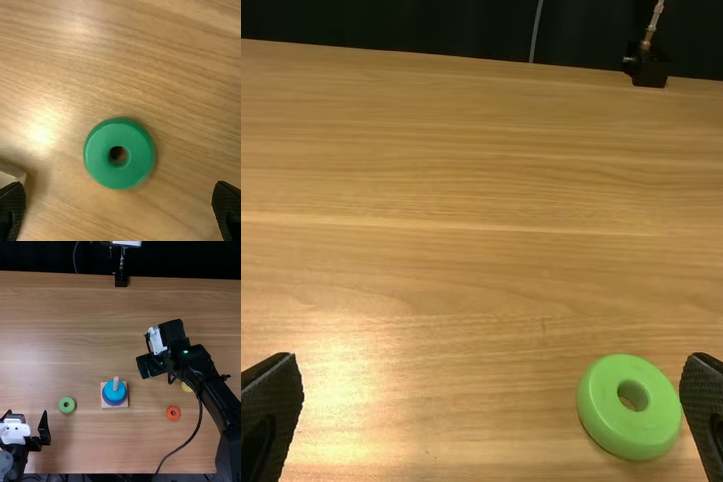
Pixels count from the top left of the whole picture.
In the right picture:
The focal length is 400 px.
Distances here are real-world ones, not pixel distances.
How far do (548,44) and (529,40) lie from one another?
2.8cm

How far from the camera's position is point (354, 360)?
0.731 ft

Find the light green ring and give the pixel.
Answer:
(629, 408)

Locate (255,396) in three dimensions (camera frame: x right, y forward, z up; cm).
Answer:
(-3.8, 6.8, -2.7)

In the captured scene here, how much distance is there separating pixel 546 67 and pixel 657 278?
386mm

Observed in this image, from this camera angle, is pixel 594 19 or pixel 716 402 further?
pixel 594 19

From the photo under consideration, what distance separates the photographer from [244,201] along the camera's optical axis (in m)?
0.306

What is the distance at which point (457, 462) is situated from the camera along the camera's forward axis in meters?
0.190

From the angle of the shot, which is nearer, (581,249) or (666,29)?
(581,249)

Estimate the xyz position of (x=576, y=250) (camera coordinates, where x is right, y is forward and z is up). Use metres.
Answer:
(0.072, 0.303, -0.007)

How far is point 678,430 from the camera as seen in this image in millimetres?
192

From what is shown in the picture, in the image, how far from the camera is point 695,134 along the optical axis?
1.509ft

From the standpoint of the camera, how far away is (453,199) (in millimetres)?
332

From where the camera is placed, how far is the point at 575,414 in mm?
213

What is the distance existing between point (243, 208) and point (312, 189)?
0.051 metres

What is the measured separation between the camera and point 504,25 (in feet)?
1.787

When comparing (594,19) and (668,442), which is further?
(594,19)

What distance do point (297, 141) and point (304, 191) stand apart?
0.079 m
